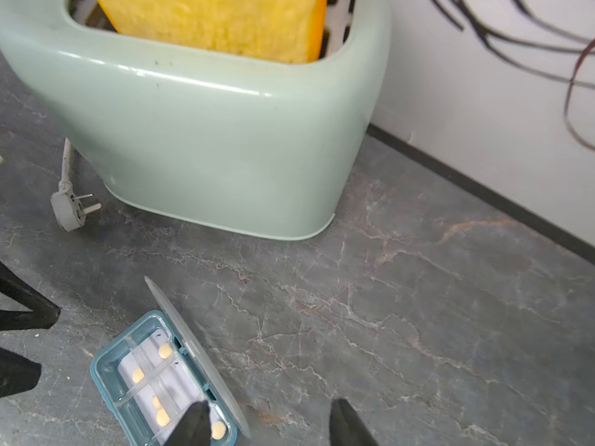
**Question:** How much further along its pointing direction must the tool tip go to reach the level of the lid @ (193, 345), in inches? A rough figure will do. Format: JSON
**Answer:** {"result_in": 4}

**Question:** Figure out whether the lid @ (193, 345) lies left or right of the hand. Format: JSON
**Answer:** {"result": "left"}

